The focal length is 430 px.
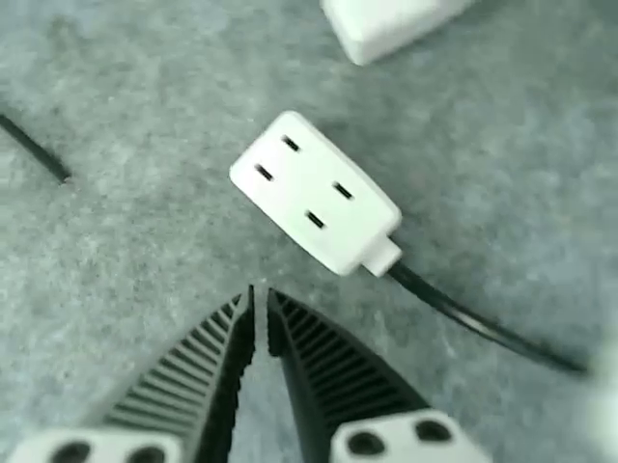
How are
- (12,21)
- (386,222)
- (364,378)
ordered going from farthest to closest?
(12,21), (386,222), (364,378)

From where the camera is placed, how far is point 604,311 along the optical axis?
139 millimetres

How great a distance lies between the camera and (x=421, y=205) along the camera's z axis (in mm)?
151

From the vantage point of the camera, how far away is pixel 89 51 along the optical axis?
17.4 centimetres

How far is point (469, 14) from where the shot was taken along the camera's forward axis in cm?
15.5

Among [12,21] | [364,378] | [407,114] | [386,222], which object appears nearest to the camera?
[364,378]

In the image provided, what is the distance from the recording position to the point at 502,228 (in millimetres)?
146

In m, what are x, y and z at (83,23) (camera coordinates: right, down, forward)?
(-0.090, -0.084, 0.176)

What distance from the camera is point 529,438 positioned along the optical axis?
13.9cm

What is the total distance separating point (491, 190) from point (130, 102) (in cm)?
13.8

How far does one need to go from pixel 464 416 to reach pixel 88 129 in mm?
172

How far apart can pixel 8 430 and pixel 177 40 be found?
0.537 feet

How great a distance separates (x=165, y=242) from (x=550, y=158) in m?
0.138

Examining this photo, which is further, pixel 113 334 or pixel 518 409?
pixel 113 334

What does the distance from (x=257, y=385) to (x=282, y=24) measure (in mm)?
132

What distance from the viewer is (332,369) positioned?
96 mm

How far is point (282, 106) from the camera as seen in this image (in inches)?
6.35

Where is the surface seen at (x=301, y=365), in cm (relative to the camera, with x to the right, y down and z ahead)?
(-0.1, 3.0, 9.8)

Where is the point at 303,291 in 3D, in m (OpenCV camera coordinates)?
(-0.001, 0.021, 0.154)

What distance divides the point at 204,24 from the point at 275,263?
96mm

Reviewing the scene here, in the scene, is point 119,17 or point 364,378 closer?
point 364,378

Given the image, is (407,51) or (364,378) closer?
(364,378)

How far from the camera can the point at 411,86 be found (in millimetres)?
155
